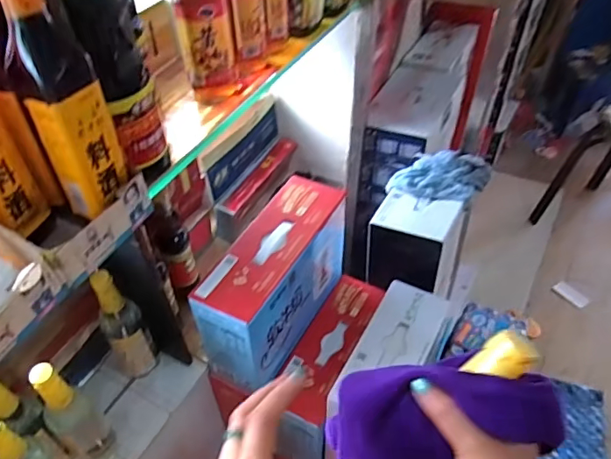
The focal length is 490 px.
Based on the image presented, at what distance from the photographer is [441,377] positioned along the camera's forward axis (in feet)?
1.13

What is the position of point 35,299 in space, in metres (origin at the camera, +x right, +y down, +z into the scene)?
(-0.239, 0.062, 0.403)

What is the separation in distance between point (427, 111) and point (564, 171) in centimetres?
120.0

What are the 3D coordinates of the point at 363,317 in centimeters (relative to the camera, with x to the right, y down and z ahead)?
(10.7, 17.0, 91.9)

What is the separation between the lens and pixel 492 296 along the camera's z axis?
2.06 m

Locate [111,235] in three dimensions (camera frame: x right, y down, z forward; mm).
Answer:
(-196, 7, 474)

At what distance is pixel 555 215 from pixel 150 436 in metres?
1.94

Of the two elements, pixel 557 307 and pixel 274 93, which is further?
pixel 557 307

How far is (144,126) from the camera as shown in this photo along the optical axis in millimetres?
530

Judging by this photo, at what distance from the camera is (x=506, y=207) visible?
224.8 centimetres

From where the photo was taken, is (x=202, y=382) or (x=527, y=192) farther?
(x=527, y=192)

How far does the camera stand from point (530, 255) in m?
2.14

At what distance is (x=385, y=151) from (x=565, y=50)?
6.071 feet

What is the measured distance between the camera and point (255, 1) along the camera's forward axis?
0.69m

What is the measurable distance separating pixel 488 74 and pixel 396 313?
425 mm

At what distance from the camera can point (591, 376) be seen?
159.8 cm

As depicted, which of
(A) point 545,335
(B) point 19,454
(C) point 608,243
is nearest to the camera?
(B) point 19,454

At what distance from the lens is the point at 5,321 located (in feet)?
1.23

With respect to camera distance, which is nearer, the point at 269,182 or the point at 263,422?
the point at 263,422

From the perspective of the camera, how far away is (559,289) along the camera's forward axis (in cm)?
190.4

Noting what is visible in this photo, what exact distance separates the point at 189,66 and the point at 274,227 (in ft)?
0.91

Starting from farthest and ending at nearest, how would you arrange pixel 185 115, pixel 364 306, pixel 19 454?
pixel 364 306 > pixel 185 115 > pixel 19 454

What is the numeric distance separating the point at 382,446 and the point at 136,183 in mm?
340
